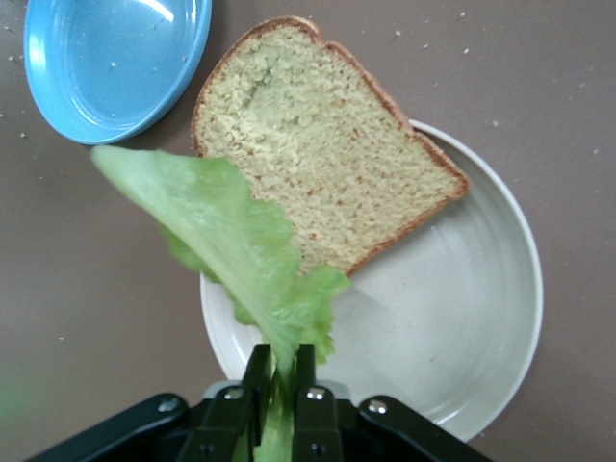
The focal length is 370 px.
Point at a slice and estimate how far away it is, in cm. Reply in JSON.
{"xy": [321, 143], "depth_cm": 20.2}
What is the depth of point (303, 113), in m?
0.20
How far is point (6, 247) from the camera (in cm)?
37.3
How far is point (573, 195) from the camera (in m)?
0.19
